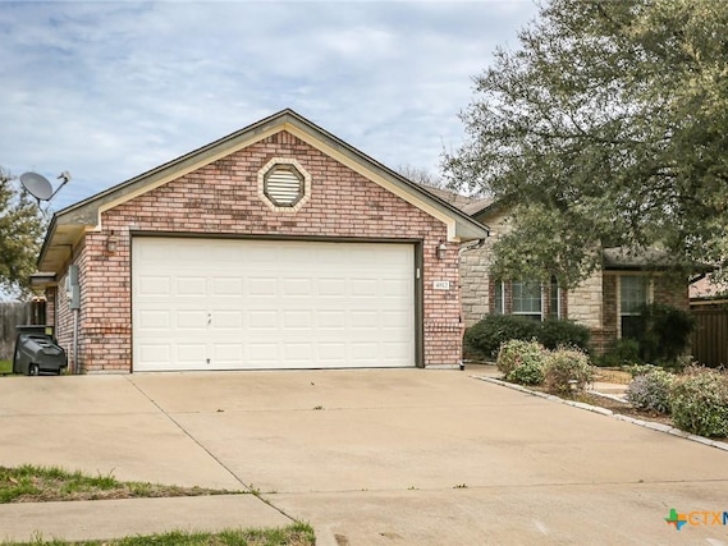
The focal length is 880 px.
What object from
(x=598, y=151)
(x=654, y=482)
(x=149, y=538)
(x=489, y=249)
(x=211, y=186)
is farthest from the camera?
(x=489, y=249)

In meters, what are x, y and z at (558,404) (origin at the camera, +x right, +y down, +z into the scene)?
(2.76, 1.87, 12.51)

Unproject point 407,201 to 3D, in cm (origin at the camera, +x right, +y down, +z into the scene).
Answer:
(83, -137, 1680)

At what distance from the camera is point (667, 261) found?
2193 centimetres

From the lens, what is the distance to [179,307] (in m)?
15.5

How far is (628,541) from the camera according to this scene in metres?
6.21

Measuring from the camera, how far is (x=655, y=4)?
16793 millimetres

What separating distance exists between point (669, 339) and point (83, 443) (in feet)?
60.9

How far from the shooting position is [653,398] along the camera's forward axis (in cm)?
1198

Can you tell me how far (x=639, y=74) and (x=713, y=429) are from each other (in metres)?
10.1

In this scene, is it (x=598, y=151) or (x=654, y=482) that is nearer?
(x=654, y=482)

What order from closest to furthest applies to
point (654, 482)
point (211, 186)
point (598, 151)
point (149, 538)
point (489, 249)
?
1. point (149, 538)
2. point (654, 482)
3. point (211, 186)
4. point (598, 151)
5. point (489, 249)

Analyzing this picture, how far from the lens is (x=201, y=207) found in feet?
51.2

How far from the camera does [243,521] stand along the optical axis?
6255 millimetres

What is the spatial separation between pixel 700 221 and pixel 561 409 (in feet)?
28.4

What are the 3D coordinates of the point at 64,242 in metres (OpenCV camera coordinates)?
(-5.96, -0.61, 17.57)

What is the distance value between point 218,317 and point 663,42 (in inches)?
416

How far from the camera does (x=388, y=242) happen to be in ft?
54.7

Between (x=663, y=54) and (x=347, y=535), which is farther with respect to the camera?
(x=663, y=54)

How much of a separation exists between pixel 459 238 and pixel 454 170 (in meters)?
5.47

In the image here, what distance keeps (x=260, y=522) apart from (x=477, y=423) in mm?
5112

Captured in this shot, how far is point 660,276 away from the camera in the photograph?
2328cm

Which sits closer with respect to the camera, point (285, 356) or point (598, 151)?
point (285, 356)
